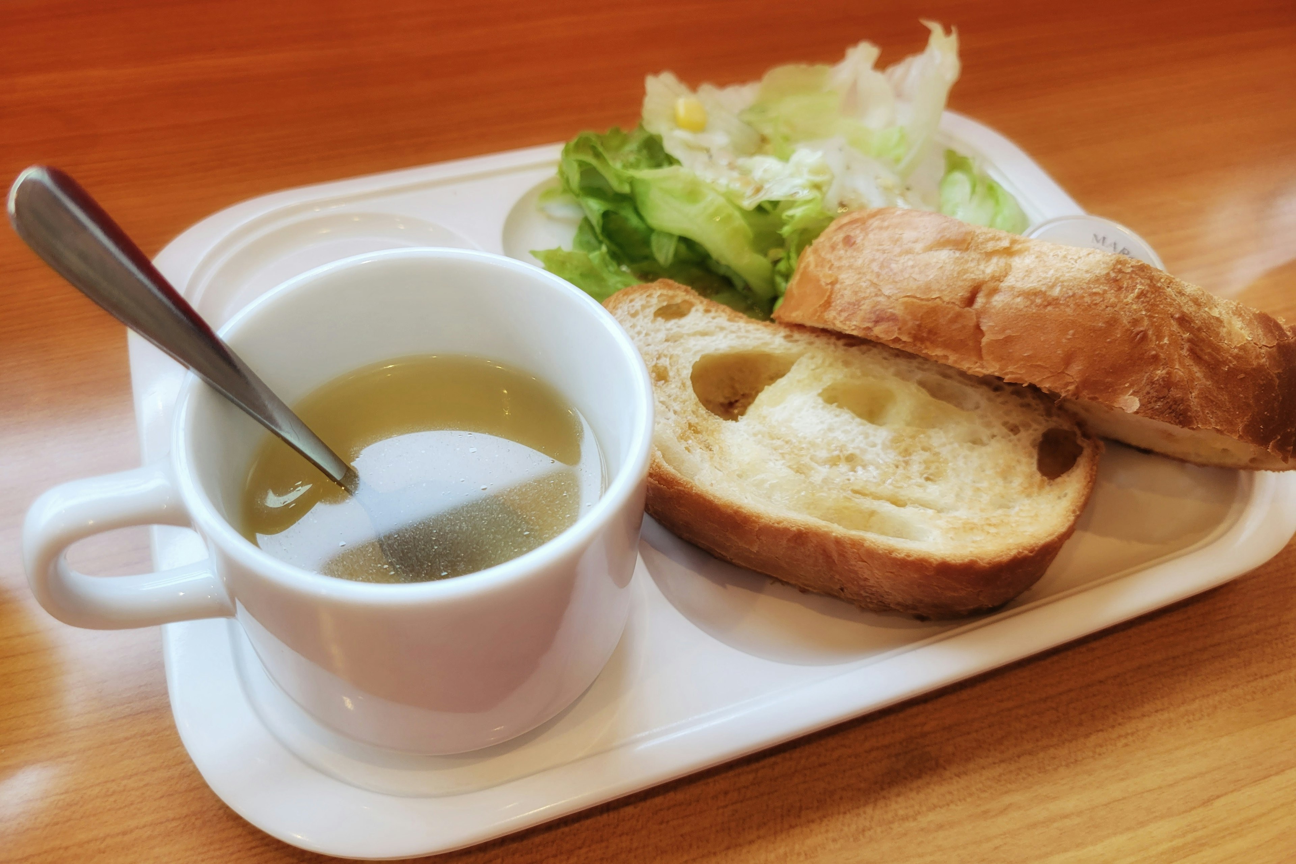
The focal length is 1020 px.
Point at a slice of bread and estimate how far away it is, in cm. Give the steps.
Location: (850, 460)
Edge pixels: (605, 305), (1068, 534)
Apparent size = √((1068 - 605)² + (534 - 305)²) = 517 px
True size ≈ 11.6 cm
Depth = focal length × true size / apparent size = 1020 × 11.6 / 517 = 22.9 cm
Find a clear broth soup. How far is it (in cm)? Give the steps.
Location: (427, 472)
Edge pixels: (243, 505), (595, 443)
Apparent size = √((595 - 243)² + (505 - 443)²) = 357 px
True size ≈ 6.8 cm
Depth = focal length × true size / apparent size = 1020 × 6.8 / 357 = 19.4 cm
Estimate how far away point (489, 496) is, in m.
0.190
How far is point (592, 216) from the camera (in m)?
0.298
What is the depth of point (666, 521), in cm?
21.8
